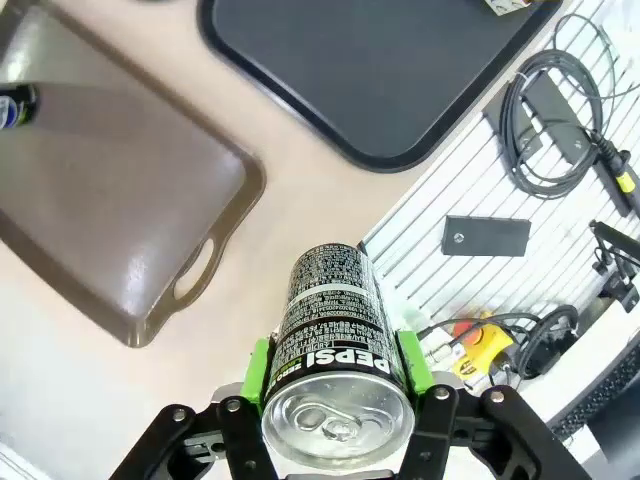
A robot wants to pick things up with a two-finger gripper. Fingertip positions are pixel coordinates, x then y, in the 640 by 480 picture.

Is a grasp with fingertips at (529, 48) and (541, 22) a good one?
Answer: No

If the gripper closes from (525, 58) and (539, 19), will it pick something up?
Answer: No

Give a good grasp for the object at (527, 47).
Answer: [[519, 17], [544, 59]]

